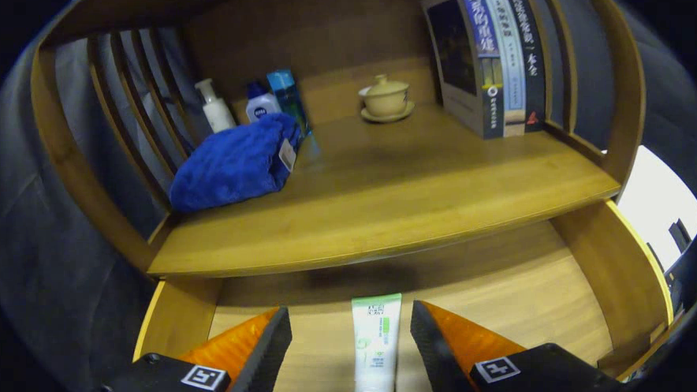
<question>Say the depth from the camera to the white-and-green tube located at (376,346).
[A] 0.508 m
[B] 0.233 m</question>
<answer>B</answer>
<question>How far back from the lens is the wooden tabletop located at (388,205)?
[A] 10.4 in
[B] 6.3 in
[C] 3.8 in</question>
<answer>A</answer>
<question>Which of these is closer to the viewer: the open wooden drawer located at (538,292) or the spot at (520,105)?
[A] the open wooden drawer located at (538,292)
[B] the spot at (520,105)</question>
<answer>A</answer>
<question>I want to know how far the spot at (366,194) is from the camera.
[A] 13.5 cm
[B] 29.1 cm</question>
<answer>B</answer>
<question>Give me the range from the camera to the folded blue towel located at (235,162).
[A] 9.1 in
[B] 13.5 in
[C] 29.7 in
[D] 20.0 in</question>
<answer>B</answer>
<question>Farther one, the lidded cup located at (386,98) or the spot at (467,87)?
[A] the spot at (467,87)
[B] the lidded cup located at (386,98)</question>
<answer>B</answer>
